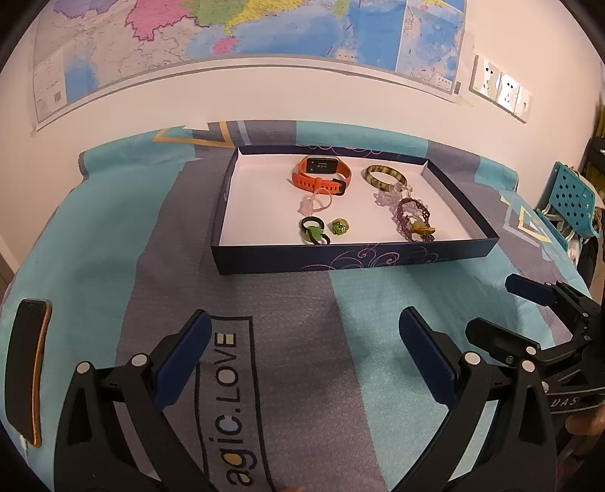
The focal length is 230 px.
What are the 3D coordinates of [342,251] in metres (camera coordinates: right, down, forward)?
(0.029, 0.006, 0.172)

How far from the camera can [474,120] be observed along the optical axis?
0.347 metres

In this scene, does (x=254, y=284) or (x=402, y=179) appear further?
(x=402, y=179)

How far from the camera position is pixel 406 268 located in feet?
0.650

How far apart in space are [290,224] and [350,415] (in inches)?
6.70

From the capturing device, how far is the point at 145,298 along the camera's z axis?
148 millimetres

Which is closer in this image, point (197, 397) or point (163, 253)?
point (197, 397)

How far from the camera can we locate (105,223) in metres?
0.201

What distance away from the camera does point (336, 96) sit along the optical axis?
32.2 centimetres

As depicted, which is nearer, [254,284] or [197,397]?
[197,397]

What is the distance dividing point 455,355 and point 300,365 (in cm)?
9.6

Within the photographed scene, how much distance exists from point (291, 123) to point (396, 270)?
276mm

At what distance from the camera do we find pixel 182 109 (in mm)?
296

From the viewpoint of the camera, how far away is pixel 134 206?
0.226m

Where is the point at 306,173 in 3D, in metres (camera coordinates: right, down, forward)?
(0.003, -0.092, 0.293)

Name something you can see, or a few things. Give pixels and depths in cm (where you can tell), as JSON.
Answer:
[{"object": "brown-green bangle", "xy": [385, 176]}, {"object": "purple beaded bracelet", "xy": [411, 218]}, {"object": "orange smartwatch", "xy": [321, 176]}, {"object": "blue perforated basket", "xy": [570, 197]}, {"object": "clear bead bracelet", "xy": [389, 195]}, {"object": "shallow dark blue box", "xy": [355, 257], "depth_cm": 18.0}]

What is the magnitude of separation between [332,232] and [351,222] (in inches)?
1.06

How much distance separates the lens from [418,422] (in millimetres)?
104
